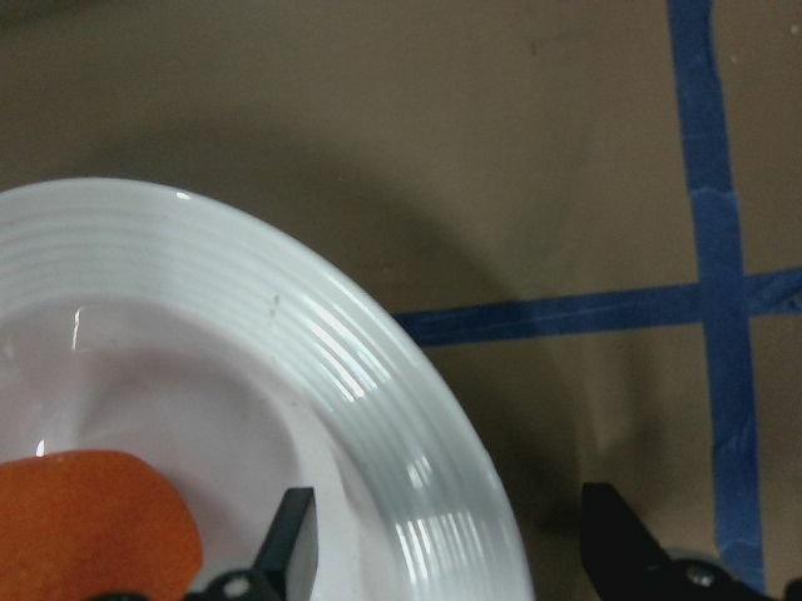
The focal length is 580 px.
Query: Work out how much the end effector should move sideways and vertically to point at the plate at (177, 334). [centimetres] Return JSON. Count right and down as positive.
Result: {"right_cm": -7.2, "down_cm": -4.9}
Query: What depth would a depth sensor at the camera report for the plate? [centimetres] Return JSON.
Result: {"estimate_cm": 15.6}
